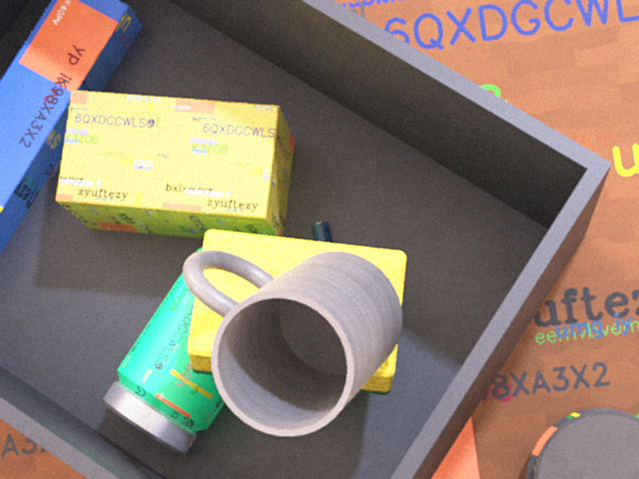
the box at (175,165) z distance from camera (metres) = 0.82
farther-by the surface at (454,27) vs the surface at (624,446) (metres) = 0.20
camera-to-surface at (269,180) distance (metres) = 0.81
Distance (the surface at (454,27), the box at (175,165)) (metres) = 0.20
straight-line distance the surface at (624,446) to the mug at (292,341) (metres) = 0.17
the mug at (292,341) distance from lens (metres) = 0.75
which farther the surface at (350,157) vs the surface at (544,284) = surface at (350,157)
